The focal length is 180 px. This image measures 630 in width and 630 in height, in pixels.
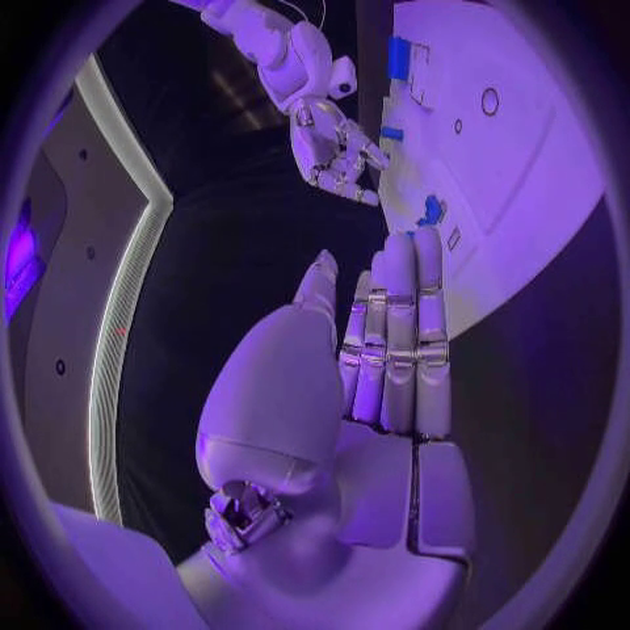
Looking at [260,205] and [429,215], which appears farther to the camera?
[260,205]

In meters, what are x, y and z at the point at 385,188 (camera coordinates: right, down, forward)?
(0.174, -0.253, 0.385)

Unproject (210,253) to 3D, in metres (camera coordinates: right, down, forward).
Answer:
(-0.621, -0.285, 0.924)

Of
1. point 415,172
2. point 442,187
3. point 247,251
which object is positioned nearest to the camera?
point 442,187

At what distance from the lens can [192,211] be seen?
1.114 meters

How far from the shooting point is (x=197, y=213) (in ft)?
3.572

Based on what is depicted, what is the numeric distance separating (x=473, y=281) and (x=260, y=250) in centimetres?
88.4

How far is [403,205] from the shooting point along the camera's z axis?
29.9 centimetres

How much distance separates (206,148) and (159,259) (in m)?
0.803

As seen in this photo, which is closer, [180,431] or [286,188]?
[180,431]

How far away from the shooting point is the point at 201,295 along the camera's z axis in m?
0.842

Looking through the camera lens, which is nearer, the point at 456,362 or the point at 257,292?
the point at 456,362

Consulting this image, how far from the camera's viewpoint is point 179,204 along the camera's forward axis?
1222mm

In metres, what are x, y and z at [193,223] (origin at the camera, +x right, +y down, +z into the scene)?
(-0.894, -0.530, 1.059)

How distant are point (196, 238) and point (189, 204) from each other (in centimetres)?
45.0

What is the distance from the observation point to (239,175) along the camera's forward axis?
1.134 meters

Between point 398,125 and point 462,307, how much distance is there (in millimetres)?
265

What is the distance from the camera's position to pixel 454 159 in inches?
4.95

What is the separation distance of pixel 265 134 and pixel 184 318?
1188 mm

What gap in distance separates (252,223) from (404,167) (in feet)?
2.901

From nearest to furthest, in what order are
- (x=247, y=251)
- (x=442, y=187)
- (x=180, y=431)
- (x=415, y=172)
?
1. (x=442, y=187)
2. (x=415, y=172)
3. (x=180, y=431)
4. (x=247, y=251)

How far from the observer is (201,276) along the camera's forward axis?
34.83 inches

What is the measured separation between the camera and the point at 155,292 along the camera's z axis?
3.075 feet
